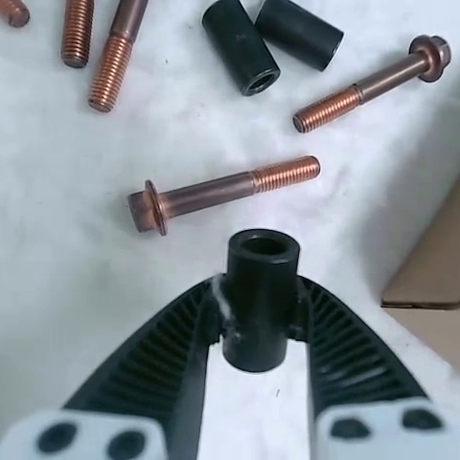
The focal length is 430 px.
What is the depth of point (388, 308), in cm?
17.2
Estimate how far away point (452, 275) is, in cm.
14.5
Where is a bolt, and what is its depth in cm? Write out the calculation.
Position in the image: (429, 57)
Edge pixels: (311, 131), (448, 45)
Span in pixels = sqrt((448 - 311)^2 + (131 - 45)^2) = 162 px
True span: about 6.9 cm
Depth = focal length * true span / span in pixels = 430 * 6.9 / 162 = 18.3 cm
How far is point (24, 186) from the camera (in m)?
0.16
